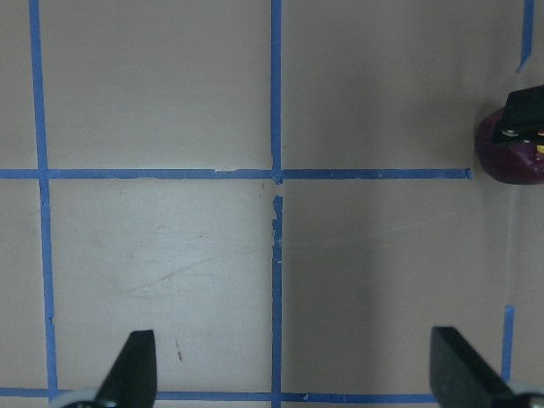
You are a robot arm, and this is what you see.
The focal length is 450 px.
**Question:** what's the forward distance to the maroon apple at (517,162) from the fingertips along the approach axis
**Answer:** 22.7 centimetres

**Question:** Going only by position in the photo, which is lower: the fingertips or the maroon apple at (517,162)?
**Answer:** the fingertips

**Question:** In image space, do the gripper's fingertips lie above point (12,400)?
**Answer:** yes

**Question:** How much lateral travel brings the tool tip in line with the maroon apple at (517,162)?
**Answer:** 20.6 centimetres right

